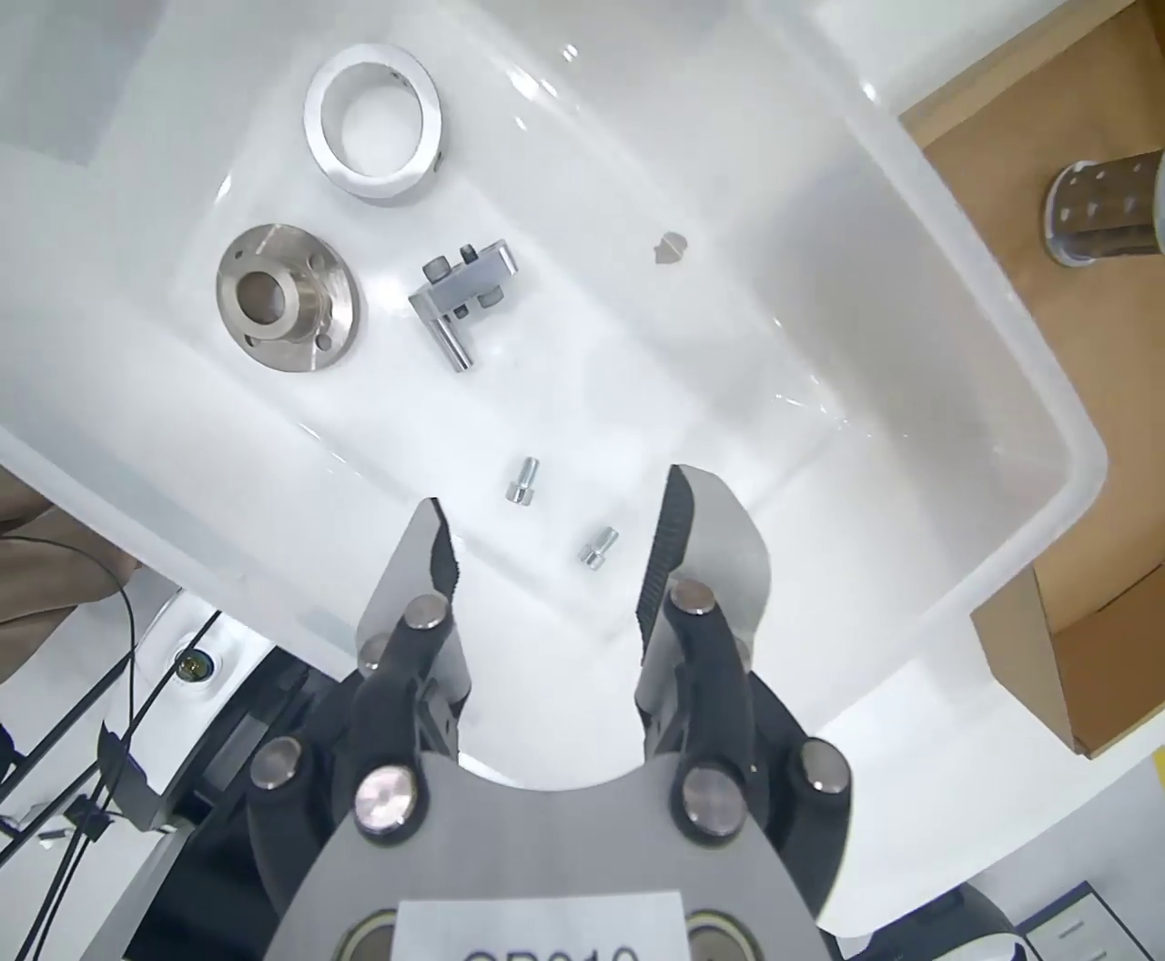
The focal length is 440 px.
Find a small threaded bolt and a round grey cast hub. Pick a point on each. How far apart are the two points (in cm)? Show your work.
Small threaded bolt: pixel (592, 555), depth ≈ 22.6 cm
Round grey cast hub: pixel (288, 301), depth ≈ 16.7 cm
Offset in the image plane ≈ 16.4 cm
Depth offset = 22.6 - 16.7 = 5.9 cm
Total distance = √(offset in the image plane² + depth offset²) = √(16.4² + 5.9²) = 17.4 cm
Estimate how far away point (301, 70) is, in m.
0.156
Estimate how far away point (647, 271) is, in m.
0.181
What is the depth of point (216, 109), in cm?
16.0
